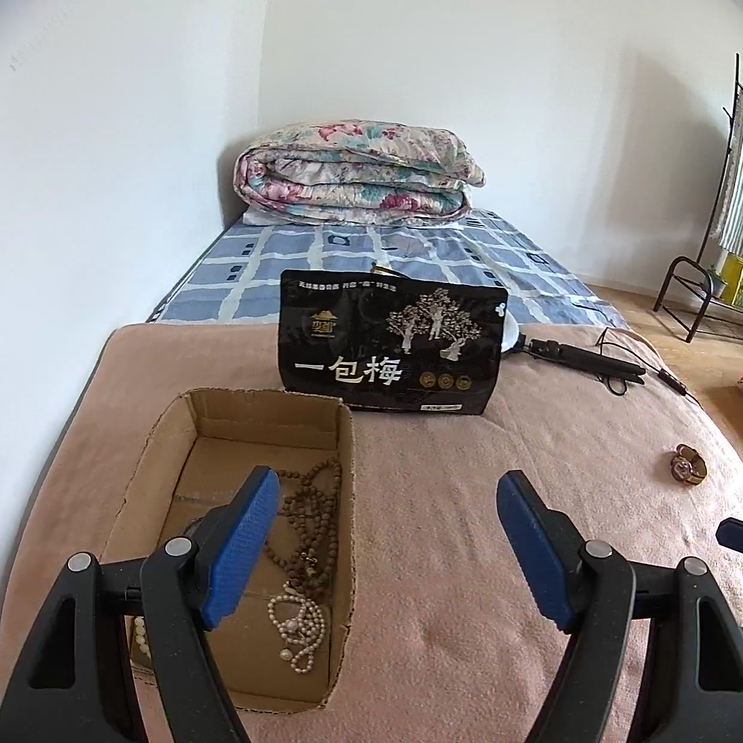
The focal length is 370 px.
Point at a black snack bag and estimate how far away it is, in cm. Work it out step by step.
Location: (390, 345)
Opposite edges: (277, 336), (502, 347)
Apparent size = √((502 - 277)² + (347 - 336)²) = 225 px
Real size ≈ 23.6 cm
Depth = focal length · real size / apparent size = 370 · 23.6 / 225 = 38.8 cm
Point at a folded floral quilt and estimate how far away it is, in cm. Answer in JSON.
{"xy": [355, 173], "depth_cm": 94.9}
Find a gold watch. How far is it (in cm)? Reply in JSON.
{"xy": [687, 463], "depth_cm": 34.3}
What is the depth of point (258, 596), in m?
0.233
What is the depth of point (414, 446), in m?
0.380
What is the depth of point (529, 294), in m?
0.761
